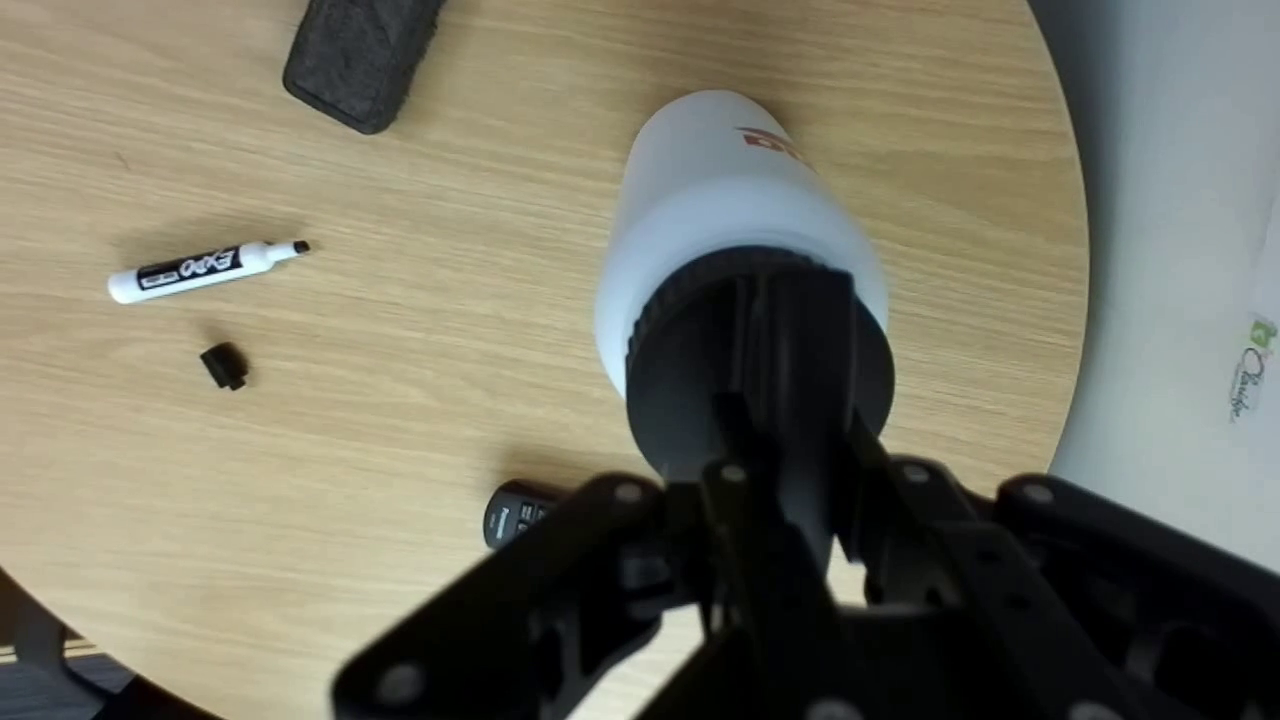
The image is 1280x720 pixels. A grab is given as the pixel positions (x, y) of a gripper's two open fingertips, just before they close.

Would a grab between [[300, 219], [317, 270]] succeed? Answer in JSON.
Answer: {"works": false, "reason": "off_balance"}

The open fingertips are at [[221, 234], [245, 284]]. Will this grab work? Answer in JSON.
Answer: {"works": true}

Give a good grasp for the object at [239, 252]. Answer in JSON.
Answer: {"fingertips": [[200, 232], [232, 293]]}

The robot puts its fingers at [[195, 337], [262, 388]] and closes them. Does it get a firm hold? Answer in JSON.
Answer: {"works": true}

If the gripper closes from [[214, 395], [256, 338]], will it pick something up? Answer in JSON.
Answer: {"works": true}

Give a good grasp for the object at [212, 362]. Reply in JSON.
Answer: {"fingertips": [[202, 325], [255, 400]]}

